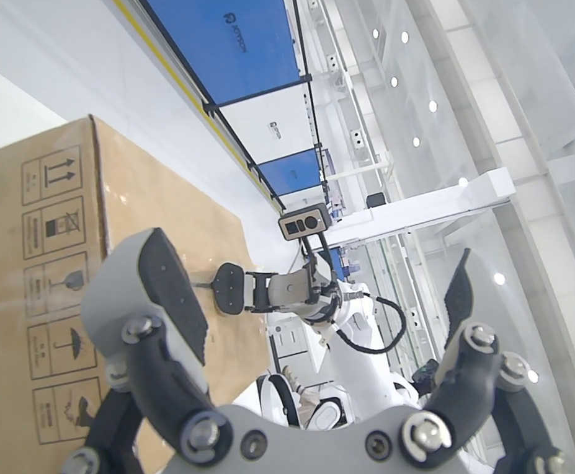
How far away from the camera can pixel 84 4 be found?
1586 mm

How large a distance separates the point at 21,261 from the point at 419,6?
8290 millimetres

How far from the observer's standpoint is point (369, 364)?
431 mm

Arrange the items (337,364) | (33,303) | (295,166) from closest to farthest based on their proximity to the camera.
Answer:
(33,303), (337,364), (295,166)

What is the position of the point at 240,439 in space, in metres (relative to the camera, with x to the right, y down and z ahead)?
(-0.010, 0.041, 0.059)

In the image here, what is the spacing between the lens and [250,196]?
177.31 inches

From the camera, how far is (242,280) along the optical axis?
35.2 cm

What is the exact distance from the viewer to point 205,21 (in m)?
2.343

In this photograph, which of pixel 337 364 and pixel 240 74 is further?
pixel 240 74

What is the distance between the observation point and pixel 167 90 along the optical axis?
242.6 cm

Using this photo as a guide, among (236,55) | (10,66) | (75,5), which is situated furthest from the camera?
(236,55)

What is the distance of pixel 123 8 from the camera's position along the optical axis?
198.3 cm

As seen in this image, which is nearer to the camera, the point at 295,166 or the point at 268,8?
the point at 268,8

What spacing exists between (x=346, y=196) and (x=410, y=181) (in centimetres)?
164.7

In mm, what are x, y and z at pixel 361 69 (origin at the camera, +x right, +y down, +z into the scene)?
(1885, -4299, 7338)

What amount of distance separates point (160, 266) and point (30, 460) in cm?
17.3

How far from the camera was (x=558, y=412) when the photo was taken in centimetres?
454.8

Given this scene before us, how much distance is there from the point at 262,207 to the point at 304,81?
234.8 centimetres

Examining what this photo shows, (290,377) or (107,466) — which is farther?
(290,377)

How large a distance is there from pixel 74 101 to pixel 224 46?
166.0 centimetres

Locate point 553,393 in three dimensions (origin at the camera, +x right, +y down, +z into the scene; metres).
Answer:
(4.767, 2.852, 4.644)

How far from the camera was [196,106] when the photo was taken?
3.034 meters

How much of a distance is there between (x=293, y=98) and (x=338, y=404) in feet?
10.274
